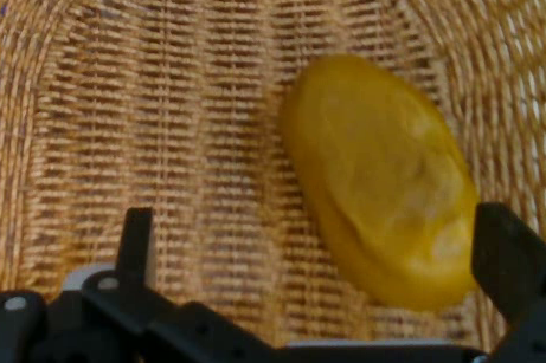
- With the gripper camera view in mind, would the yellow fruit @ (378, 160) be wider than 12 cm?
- no
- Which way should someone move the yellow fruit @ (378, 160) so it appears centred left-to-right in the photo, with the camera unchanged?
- left
